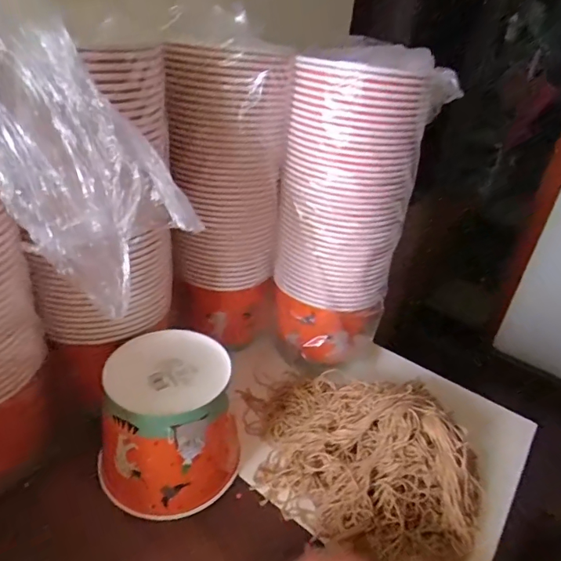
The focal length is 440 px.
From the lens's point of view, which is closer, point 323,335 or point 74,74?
point 74,74

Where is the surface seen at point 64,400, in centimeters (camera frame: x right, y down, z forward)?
(-24.5, 13.7, 49.7)

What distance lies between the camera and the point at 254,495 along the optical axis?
0.491 m

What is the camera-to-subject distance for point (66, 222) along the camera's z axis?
327 millimetres

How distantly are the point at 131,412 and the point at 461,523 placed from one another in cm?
35.0

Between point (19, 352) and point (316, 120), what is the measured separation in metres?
0.389

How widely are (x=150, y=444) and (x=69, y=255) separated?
0.659 ft

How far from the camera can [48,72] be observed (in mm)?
312

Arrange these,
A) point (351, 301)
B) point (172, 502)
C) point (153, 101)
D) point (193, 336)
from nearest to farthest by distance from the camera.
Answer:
point (153, 101) → point (172, 502) → point (193, 336) → point (351, 301)

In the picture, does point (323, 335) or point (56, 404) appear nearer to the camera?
point (56, 404)

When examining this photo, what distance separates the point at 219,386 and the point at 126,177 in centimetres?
22.7

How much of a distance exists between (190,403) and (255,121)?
31.5 cm

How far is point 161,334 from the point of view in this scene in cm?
51.2

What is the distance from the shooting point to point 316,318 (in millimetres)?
638

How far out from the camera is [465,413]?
66.8 centimetres

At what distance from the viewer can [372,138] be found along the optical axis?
1.569 feet

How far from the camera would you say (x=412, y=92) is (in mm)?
454

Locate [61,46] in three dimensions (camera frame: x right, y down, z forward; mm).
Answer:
(-160, -171, 320)

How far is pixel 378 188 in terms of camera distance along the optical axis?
0.513 metres

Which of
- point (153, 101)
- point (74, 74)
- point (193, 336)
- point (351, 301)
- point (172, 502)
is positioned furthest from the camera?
point (351, 301)

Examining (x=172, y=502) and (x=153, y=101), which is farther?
(x=172, y=502)

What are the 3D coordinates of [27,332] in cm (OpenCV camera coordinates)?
(-24.4, 5.0, 42.3)

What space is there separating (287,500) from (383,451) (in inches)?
4.79
